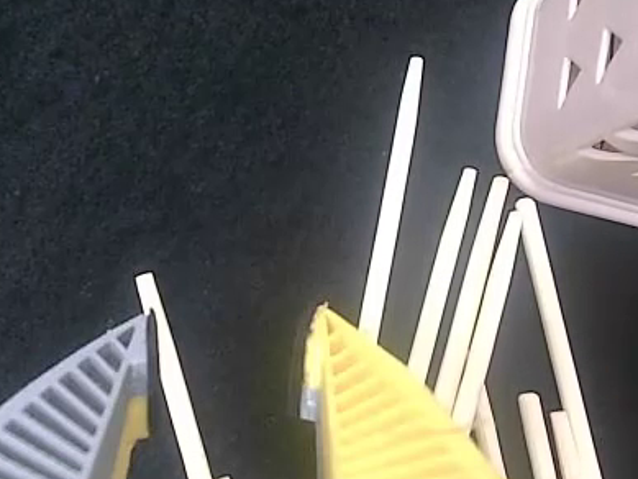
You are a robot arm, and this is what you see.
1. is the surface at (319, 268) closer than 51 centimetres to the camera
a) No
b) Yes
b) Yes
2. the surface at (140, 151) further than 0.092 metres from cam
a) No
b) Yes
b) Yes
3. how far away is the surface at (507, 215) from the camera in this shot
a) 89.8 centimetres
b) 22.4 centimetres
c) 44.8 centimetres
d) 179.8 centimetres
b) 22.4 centimetres
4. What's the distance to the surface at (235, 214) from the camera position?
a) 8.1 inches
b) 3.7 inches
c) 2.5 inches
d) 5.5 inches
a) 8.1 inches
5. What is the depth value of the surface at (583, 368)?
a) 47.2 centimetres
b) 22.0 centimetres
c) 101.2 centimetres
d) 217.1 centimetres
b) 22.0 centimetres
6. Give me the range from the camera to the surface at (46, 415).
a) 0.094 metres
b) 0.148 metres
a) 0.094 metres
